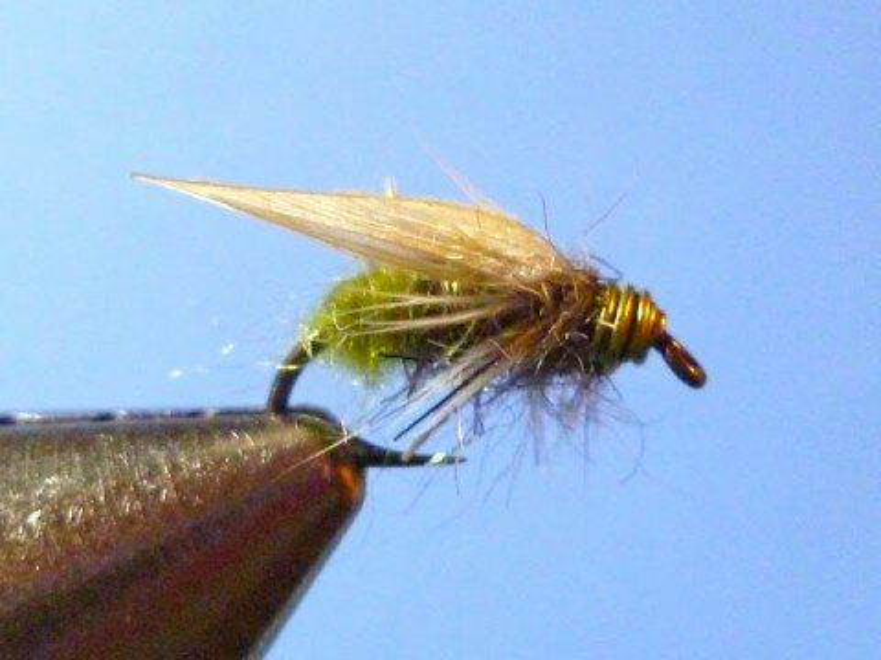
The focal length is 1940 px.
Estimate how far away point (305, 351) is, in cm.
5.4
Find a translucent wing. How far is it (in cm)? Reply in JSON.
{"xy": [397, 228], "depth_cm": 5.4}
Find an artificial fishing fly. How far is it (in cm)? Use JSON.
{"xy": [456, 303], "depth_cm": 5.4}
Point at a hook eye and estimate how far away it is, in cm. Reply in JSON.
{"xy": [680, 360], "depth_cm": 5.5}
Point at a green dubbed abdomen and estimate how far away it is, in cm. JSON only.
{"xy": [373, 321], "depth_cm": 5.3}
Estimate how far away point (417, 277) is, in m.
0.054
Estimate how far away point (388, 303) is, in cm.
5.4
